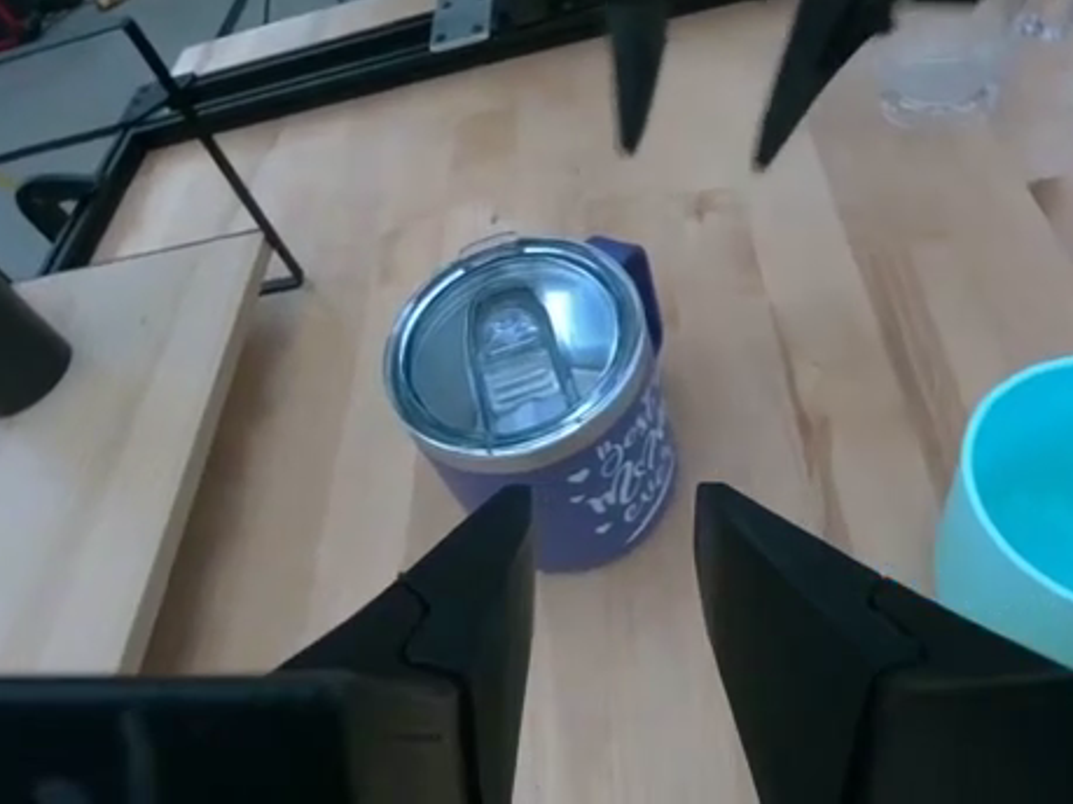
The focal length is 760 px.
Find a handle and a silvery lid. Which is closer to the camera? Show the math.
Handle: pixel (627, 253), depth ≈ 31.7 cm
Silvery lid: pixel (520, 335), depth ≈ 28.1 cm
Compare the depths: 28.1 < 31.7
Closer to the camera: silvery lid
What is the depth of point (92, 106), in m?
2.770
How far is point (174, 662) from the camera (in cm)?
35.5
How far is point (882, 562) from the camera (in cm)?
29.8
